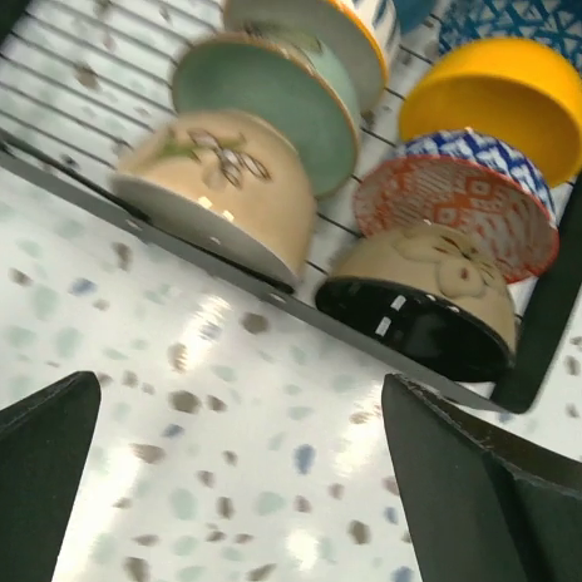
Along the tool's pointing axis, how far past the tip is the orange-yellow bowl seen at (502, 74)? Roughly is fine. Write numbers in words.
seventeen centimetres
Quick one: fingertip distance to the blue-white patterned bowl seen at (402, 193)? Roughly is fine. Write numbers in words.
twenty-three centimetres
How much left-right adjustment before the fingers are lined up with the orange-yellow bowl seen at (502, 74)? Roughly is fine. Write numbers in words.
right by thirteen centimetres
